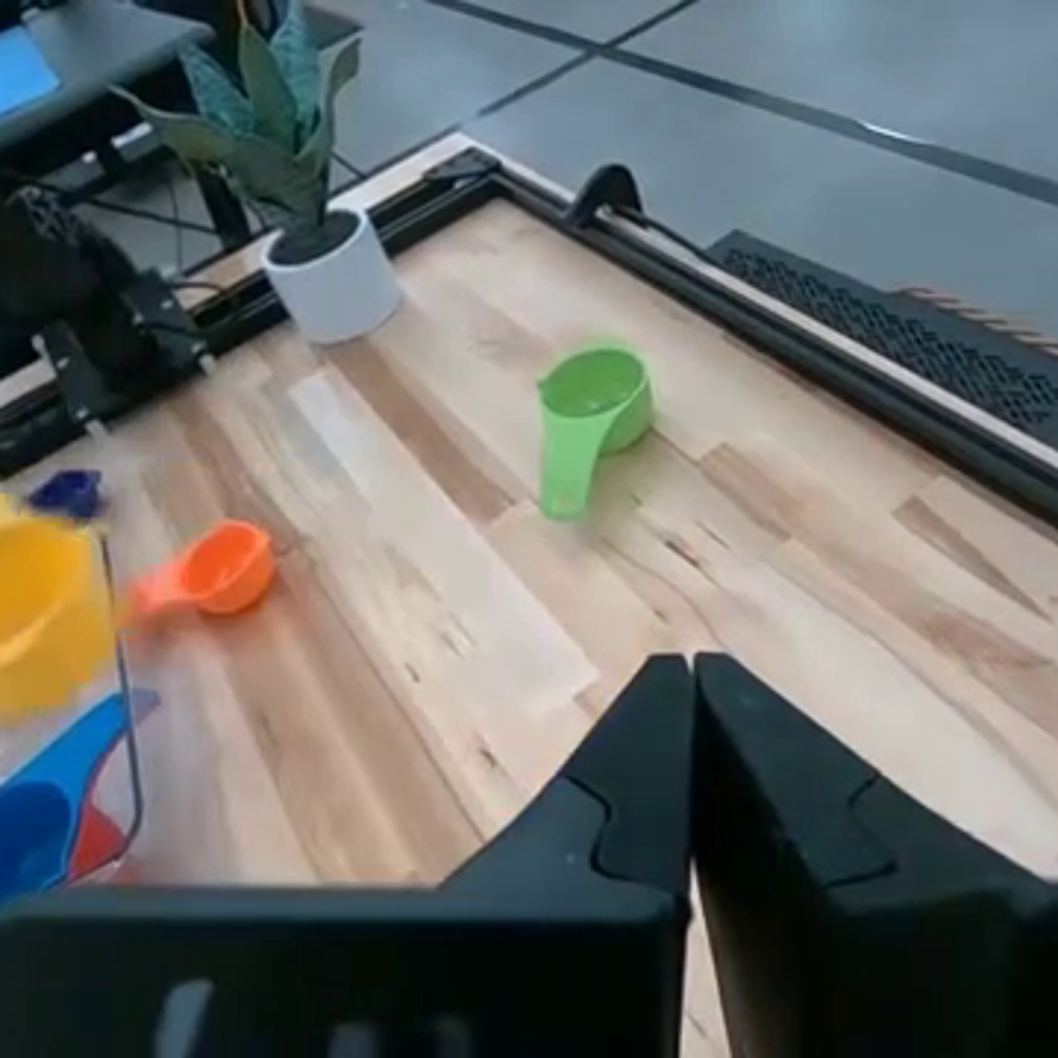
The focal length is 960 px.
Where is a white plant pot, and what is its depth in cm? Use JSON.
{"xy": [339, 292], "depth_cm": 79.0}
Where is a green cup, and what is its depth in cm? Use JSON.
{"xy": [595, 392], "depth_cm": 63.5}
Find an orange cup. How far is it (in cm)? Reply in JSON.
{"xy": [216, 577], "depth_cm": 62.4}
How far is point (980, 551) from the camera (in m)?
0.503
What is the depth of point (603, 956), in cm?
3.5
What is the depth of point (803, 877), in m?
0.062
